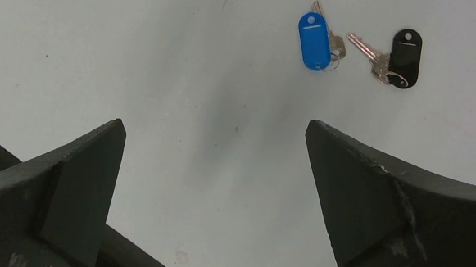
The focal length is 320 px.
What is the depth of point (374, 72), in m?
0.258
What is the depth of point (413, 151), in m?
0.252
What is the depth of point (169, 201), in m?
0.277
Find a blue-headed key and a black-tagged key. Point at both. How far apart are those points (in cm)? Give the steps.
Blue-headed key: at (313, 24), depth ≈ 26.3 cm
Black-tagged key: at (405, 56), depth ≈ 25.3 cm
Gap in the image plane ≈ 7.6 cm
Depth gap = 26.3 - 25.3 = 1.0 cm
Distance = √(gap in the image plane² + depth gap²) = √(7.6² + 1.0²) = 7.7 cm
